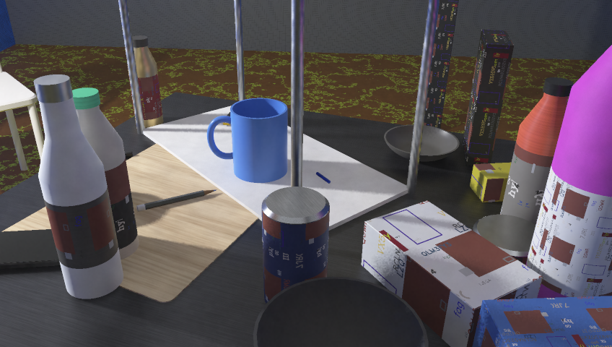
**Question:** Is the bottle at (535, 152) at less than 100 centimetres from the camera?
**Answer:** yes

**Question:** The box at (442, 269) is how far from the camera?
**Answer:** 52.6 centimetres

**Question:** Which lies at the greater depth: the bowl at (429, 142) or the can at (294, 238)?
**Answer:** the bowl

